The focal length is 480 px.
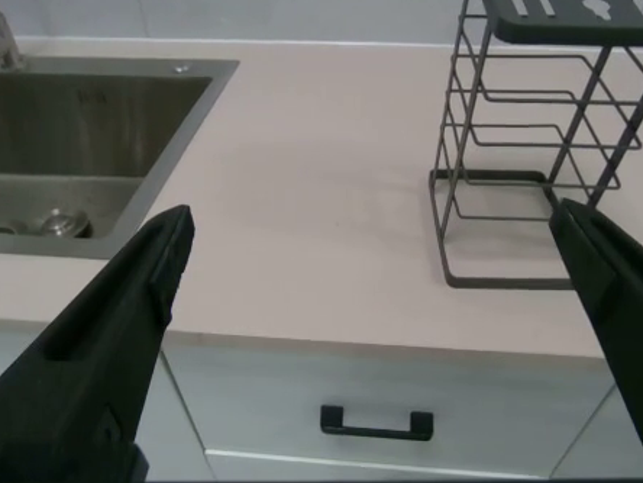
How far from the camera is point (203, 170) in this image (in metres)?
0.508

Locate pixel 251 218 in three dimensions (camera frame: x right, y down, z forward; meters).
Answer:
(-0.065, -0.021, 0.447)

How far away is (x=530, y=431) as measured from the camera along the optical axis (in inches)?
17.12

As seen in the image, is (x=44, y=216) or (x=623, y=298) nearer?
(x=623, y=298)

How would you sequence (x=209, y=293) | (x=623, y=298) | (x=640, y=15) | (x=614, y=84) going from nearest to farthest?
1. (x=623, y=298)
2. (x=640, y=15)
3. (x=209, y=293)
4. (x=614, y=84)

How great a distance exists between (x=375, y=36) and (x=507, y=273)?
0.535 m

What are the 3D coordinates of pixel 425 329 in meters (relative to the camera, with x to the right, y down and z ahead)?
(0.077, 0.066, 0.347)

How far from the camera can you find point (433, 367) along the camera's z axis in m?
0.381

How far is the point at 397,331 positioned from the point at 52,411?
11.61 inches

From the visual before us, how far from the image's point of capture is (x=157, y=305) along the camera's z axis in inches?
4.20

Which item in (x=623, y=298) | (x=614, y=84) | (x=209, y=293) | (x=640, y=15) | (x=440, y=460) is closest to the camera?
(x=623, y=298)

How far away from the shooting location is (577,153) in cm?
51.9

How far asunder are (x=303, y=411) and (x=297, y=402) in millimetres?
17

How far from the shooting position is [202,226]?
0.440 m

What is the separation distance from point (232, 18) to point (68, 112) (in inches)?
11.49

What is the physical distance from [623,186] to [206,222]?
419 mm

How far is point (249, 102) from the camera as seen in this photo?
2.044 ft

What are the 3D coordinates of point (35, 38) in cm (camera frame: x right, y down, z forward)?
(-47.9, -34.0, 81.7)

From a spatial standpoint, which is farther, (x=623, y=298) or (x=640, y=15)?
(x=640, y=15)

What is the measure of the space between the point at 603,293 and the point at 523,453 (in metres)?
0.440

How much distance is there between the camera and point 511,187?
46.9cm

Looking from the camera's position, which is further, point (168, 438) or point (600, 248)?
point (168, 438)

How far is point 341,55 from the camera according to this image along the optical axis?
0.741 metres
